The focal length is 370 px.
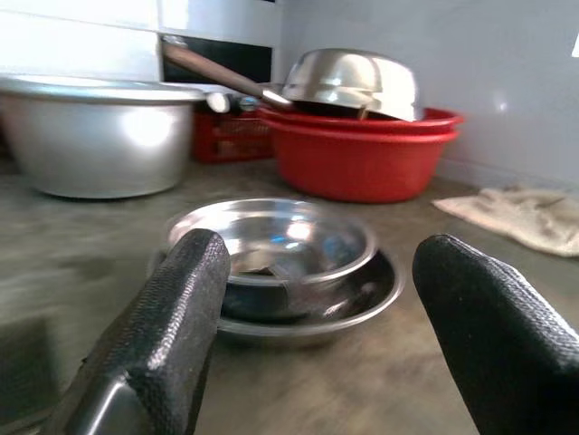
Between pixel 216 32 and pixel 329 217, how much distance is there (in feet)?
2.240

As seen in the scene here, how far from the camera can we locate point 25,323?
22.4 centimetres

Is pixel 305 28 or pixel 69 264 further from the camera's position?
pixel 305 28

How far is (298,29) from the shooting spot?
85.5 cm

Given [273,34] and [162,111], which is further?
[273,34]

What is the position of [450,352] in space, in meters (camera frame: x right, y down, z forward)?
(0.037, 0.032, 0.084)

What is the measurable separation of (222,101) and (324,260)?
0.343 meters

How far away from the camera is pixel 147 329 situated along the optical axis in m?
0.058

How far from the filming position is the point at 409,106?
0.450m

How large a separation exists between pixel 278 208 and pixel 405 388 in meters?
0.165

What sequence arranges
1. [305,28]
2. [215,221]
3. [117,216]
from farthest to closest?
[305,28] → [117,216] → [215,221]

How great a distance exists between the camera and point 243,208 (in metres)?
0.301

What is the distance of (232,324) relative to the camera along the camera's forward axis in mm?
187

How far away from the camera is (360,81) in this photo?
0.451 metres

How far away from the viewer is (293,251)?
29.2cm

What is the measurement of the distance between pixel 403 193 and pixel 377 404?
0.335m

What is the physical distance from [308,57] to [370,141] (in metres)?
0.165

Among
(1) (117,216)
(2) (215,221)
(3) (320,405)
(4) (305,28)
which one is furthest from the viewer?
(4) (305,28)

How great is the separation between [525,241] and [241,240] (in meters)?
0.301

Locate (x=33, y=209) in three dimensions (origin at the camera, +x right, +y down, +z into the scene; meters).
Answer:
(-0.271, -0.003, 0.384)

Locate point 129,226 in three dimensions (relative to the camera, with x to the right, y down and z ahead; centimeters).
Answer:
(-16.0, 1.3, 36.3)

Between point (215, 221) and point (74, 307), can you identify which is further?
point (215, 221)

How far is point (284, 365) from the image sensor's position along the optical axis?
202 mm
